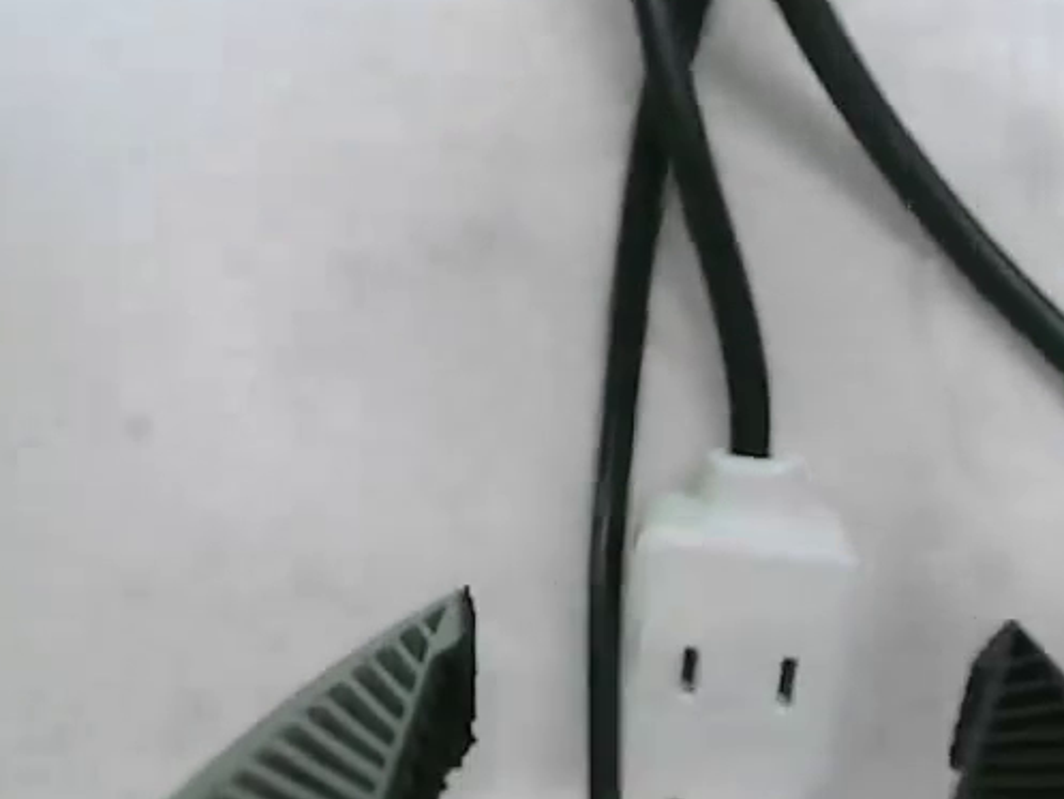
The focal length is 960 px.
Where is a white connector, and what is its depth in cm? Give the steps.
Location: (741, 564)
Edge pixels: (627, 652), (841, 676)
Span in the image = √((841 − 627)² + (676 − 652)²) = 215 px
Real span ≈ 2.8 cm
Distance = focal length × real span / span in the image = 960 × 2.8 / 215 = 12.5 cm
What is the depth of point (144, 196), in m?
0.14
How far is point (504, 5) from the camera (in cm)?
12.5
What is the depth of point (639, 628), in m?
0.13
